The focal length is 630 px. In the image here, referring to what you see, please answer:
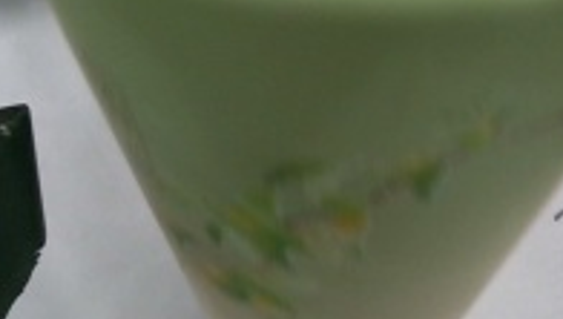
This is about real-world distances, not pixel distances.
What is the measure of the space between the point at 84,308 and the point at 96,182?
1.85 inches

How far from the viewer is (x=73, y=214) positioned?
232 millimetres

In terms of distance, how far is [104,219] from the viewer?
0.230 meters

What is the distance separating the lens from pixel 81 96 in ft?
0.847

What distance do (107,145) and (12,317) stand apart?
69mm

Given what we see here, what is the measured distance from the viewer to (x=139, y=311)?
21.3cm

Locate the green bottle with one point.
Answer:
(369, 102)

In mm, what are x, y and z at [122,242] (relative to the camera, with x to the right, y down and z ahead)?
(-56, 29, 226)

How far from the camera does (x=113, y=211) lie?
23.2 centimetres

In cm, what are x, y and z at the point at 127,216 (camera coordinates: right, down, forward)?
(-5.6, 2.0, 23.0)

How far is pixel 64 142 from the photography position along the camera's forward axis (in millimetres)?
248

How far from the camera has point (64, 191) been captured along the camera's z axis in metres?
0.237

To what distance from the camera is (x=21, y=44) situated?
0.273 meters
